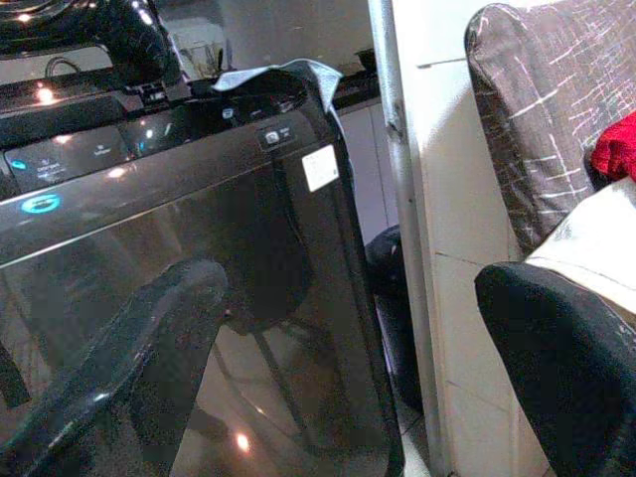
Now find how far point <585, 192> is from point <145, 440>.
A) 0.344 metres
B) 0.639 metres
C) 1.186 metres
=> A
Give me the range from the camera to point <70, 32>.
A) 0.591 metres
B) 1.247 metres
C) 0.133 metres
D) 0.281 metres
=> A
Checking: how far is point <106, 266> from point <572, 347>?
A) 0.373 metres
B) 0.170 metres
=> A
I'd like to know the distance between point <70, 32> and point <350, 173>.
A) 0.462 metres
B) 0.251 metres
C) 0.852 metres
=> A
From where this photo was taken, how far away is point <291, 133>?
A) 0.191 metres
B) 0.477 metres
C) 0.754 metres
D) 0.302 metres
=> B
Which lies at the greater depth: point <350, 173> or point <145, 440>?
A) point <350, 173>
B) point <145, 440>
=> A
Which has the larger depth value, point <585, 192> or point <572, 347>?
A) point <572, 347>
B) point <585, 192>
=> B
